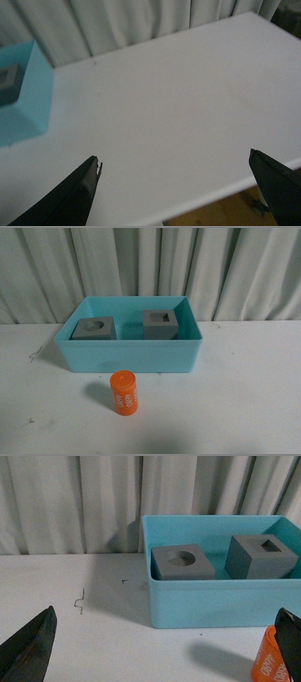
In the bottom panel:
Would you say the orange cylinder at <269, 664> is left or right of the gripper?
A. right
B. left
Answer:
A
Is the gripper going to be short of the orange cylinder at <269, 664> even after moving 6 centimeters in the direction it points?
A. No
B. Yes
Answer:
B
Vertical misalignment, gripper frame, to the orange cylinder at <269, 664>: how much and which way?
A. up by 20.6 centimeters
B. down by 20.6 centimeters
Answer:
B
